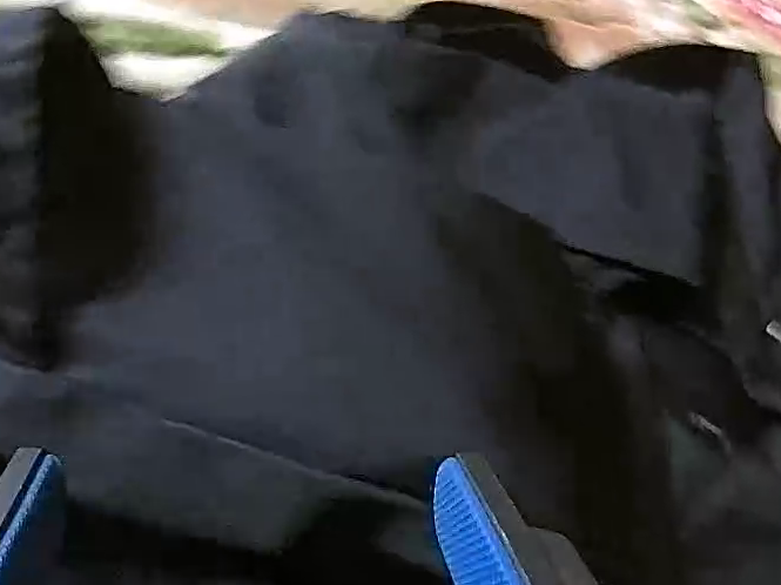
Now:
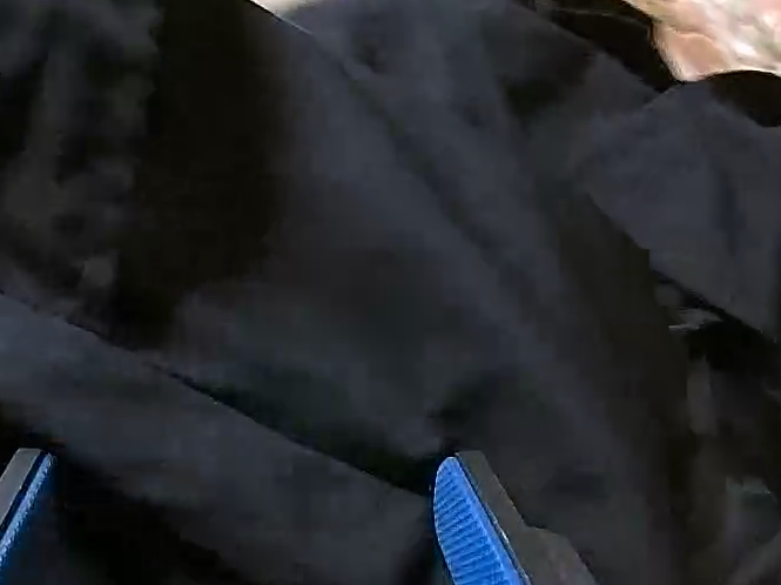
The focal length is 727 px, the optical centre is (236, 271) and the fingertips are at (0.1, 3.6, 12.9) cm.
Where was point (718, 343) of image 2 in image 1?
[638, 298]
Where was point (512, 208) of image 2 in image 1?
[414, 219]
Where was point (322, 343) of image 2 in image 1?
[235, 347]
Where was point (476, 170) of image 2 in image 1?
[376, 192]
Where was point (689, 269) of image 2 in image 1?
[600, 237]
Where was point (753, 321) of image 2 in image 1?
[676, 272]
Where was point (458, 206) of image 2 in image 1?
[362, 225]
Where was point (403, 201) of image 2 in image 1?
[309, 228]
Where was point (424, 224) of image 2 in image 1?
[332, 244]
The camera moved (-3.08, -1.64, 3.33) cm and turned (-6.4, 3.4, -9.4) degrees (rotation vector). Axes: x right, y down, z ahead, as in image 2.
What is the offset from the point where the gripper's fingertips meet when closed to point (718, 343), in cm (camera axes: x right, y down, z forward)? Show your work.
Match in image 1: (638, 298)
Lens distortion: too large to triangulate
Estimated depth ≈ 18.8 cm
Right of the camera ≈ 14.9 cm
Down from the camera ≈ 2.2 cm
Offset = (right, down, depth) - fingertips = (14.9, 2.2, 18.8) - (0.1, 3.6, 12.9) = (14.8, -1.4, 5.9) cm
Between the fingers? no
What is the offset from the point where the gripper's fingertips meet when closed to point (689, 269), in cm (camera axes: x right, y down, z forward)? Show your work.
Match in image 1: (600, 237)
Lens distortion: too large to triangulate
Estimated depth ≈ 18.9 cm
Right of the camera ≈ 13.7 cm
Down from the camera ≈ -0.1 cm
Offset = (right, down, depth) - fingertips = (13.7, -0.1, 18.9) - (0.1, 3.6, 12.9) = (13.6, -3.7, 6.0) cm
Between the fingers? no
